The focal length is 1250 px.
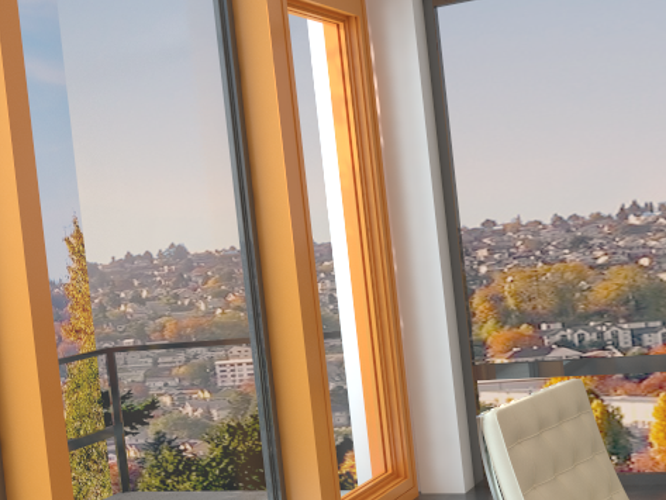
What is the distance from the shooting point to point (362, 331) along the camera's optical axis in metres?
6.34

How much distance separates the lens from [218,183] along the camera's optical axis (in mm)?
5217

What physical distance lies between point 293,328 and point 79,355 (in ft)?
4.75

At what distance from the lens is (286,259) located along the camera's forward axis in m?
5.40

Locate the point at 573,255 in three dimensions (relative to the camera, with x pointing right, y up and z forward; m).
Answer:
(1.20, -0.03, 6.48)

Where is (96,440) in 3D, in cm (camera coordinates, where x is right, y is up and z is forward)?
(-80, -65, 418)

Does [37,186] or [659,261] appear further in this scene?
[659,261]

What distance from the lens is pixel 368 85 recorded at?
6466 mm

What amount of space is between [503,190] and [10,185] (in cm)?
352

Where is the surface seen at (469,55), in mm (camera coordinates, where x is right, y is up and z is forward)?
(698, 1006, 6622)

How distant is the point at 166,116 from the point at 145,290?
73 cm

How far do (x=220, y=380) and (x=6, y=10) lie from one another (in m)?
1.97

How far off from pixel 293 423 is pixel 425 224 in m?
1.56

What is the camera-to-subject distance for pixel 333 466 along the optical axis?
556 cm

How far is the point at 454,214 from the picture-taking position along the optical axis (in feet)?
21.9

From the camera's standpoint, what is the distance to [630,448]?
643 centimetres

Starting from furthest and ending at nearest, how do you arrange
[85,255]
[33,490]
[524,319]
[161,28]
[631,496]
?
[524,319] > [631,496] > [161,28] > [85,255] > [33,490]

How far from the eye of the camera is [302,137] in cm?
586

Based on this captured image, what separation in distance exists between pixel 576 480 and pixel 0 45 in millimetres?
2210

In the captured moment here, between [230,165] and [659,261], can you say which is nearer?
[230,165]

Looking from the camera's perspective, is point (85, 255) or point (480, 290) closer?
point (85, 255)

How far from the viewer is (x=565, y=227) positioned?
6490 mm

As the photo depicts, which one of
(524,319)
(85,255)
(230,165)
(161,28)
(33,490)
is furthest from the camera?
(524,319)
